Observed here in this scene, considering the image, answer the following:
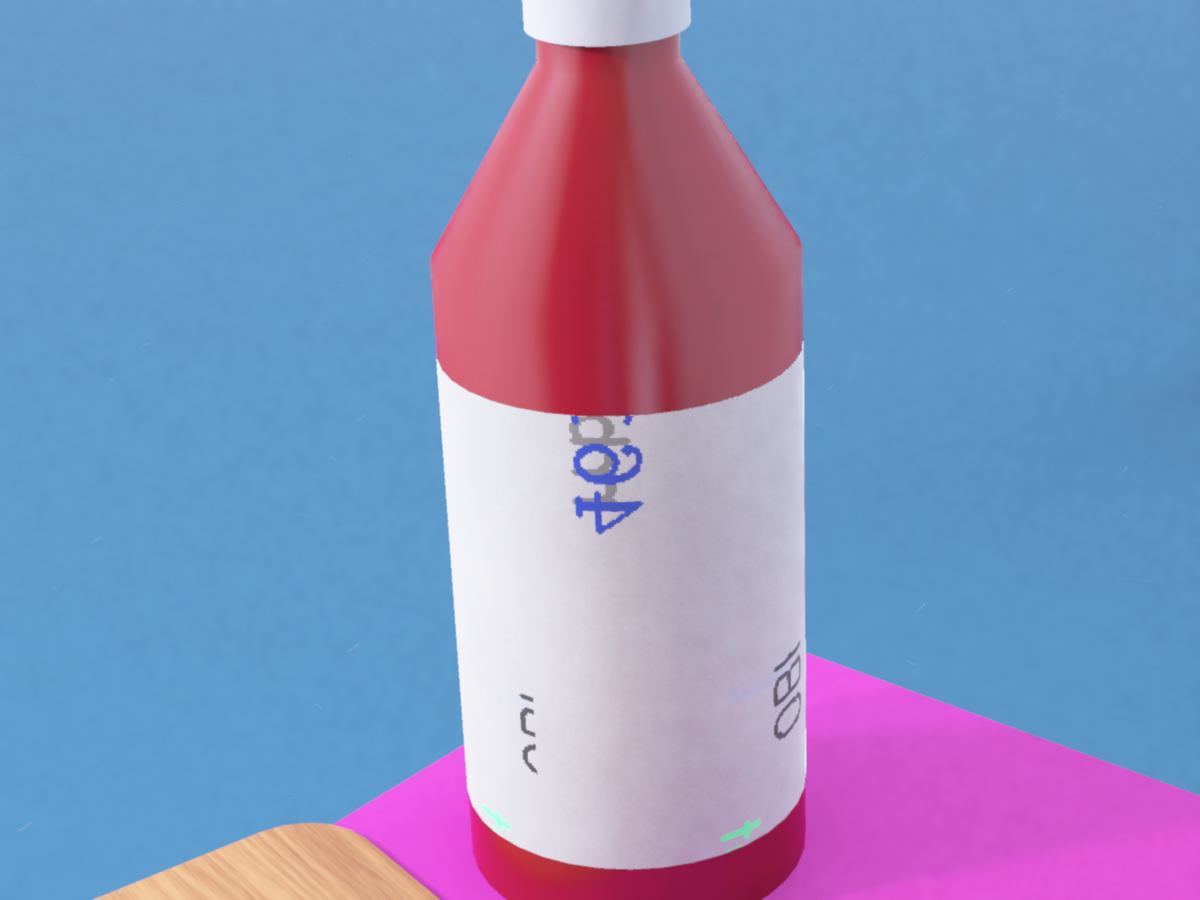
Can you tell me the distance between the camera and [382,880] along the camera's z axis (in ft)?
1.64

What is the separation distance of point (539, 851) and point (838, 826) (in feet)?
0.23

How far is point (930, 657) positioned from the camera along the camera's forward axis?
1.99 metres

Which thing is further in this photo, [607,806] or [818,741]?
[818,741]

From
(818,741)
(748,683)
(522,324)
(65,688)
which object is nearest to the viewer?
(522,324)

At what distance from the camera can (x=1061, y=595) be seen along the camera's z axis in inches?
81.89

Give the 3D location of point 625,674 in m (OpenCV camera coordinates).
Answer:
(0.005, 0.042, 0.459)

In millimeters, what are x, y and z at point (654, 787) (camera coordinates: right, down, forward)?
(10, 64, 470)

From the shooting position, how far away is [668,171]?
43.4 cm

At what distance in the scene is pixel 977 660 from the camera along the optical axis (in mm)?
1986

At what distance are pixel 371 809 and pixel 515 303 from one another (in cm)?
14.3

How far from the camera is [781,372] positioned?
0.45 meters

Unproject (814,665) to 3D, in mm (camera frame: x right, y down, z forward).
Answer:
(50, 50, 576)

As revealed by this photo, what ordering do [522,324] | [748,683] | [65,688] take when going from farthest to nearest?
[65,688], [748,683], [522,324]

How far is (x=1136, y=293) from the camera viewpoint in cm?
270.6

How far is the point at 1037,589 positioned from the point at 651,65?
170.5 centimetres

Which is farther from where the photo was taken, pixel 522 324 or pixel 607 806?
pixel 607 806

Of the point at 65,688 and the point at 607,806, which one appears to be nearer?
the point at 607,806

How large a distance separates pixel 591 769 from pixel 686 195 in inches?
4.42

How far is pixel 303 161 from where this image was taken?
10.690 ft

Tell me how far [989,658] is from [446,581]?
47.9cm

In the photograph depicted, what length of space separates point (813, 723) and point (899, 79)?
302.5 centimetres

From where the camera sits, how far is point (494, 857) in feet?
1.62
